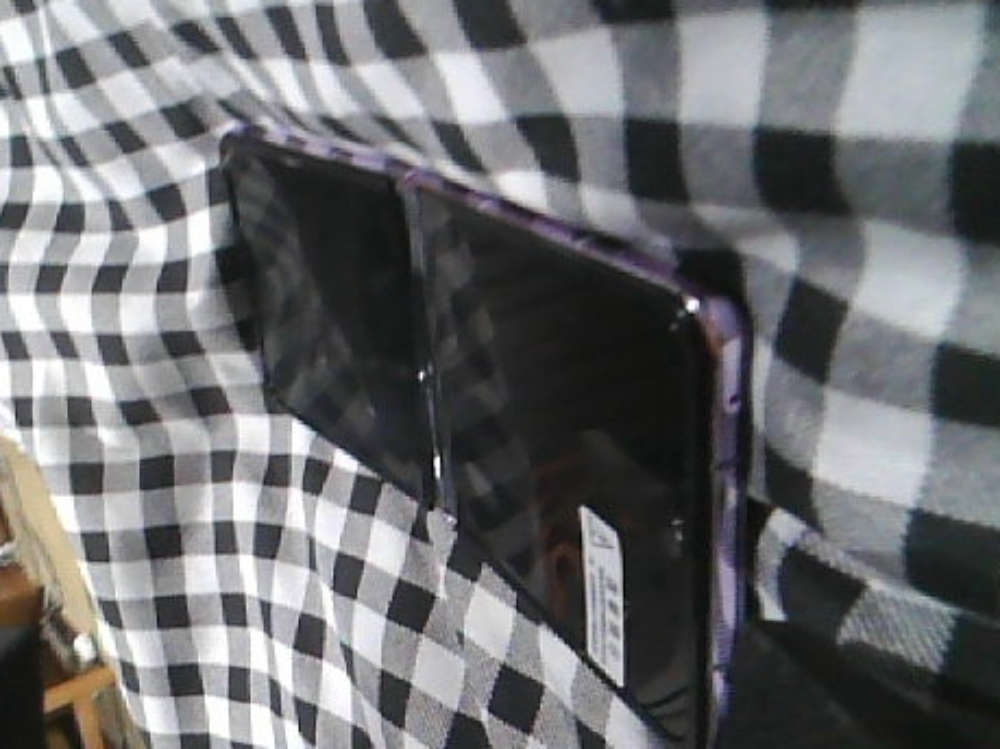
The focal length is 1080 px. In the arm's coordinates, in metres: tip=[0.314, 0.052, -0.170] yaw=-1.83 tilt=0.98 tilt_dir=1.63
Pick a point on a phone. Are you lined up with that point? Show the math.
Phone: pixel (526, 373)
Spot straight below the gripper: (721, 526)
Offset right in the image: about -0.046 m
Offset up in the image: about -0.003 m
Image right, in the arm's axes = (cos(yaw), sin(yaw)) = (cos(-1.83), sin(-1.83)) = (-0.256, -0.967)
Image up, in the arm's axes = (-sin(yaw), cos(yaw)) = (0.967, -0.256)
Move = offset right * image right + offset up * image up = -0.046 * (-0.256, -0.967) + (-0.003) * (0.967, -0.256) = (0.009, 0.045) m
New position = tip + move = (0.314, 0.052) + (0.009, 0.045) = (0.323, 0.097) m
Distance to move = sqrt(0.009^2 + 0.045^2) = 0.046 m
Lined up (within 0.02 m)? 0.046 >= 0.02, so no
